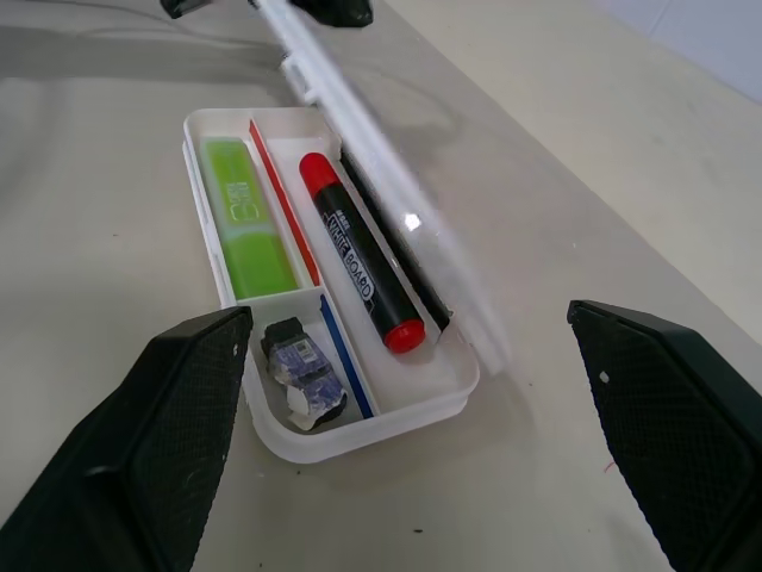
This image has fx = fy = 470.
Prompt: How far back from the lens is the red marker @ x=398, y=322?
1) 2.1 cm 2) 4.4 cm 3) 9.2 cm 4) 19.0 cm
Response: 4)

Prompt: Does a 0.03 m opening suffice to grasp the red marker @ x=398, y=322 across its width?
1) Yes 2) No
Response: 1)

